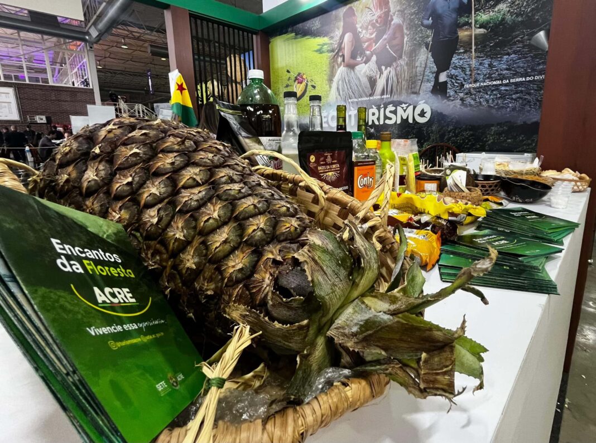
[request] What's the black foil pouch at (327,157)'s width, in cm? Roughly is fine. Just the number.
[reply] 16
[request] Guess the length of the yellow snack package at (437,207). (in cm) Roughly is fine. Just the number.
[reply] 31
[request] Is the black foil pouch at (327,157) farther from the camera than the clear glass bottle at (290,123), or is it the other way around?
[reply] clear glass bottle
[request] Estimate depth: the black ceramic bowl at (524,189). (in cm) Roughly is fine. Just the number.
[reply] 173
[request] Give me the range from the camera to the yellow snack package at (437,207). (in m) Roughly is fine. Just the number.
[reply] 1.17
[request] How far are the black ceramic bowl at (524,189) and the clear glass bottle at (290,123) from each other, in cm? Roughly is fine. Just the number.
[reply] 116
